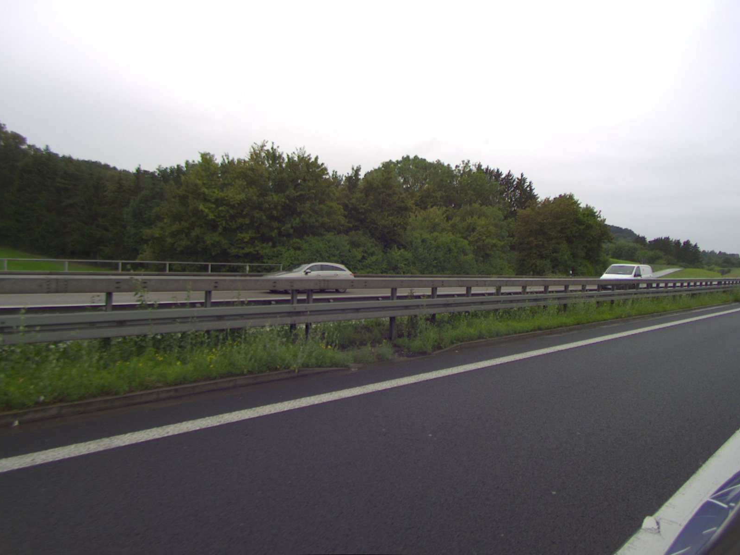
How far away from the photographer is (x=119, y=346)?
22.0 feet

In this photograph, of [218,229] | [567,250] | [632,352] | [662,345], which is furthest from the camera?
[567,250]

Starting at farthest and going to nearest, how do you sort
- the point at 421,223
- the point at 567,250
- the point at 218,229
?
the point at 567,250, the point at 421,223, the point at 218,229

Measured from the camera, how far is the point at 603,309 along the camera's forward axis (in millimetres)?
15294

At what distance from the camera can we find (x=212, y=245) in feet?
89.3

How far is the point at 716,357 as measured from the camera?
865 centimetres

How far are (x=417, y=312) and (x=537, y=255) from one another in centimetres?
4617

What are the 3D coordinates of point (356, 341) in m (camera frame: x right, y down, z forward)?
(-0.28, 1.22, 9.12)

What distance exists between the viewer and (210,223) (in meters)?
30.5

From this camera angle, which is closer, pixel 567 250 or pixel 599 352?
pixel 599 352

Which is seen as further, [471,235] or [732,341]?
[471,235]

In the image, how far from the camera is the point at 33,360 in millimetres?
5177

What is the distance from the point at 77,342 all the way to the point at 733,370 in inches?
368

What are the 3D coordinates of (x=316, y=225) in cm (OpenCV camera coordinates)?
(-426, -389, 3592)

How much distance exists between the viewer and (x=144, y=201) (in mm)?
75947

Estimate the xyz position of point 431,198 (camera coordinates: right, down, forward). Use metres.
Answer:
(8.17, -10.16, 61.18)

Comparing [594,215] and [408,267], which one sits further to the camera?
[594,215]

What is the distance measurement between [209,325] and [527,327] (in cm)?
792

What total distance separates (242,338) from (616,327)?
419 inches

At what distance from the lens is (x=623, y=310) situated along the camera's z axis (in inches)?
621

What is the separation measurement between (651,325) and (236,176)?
24.3 meters

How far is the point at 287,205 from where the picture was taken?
97.8 ft

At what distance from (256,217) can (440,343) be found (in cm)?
2137
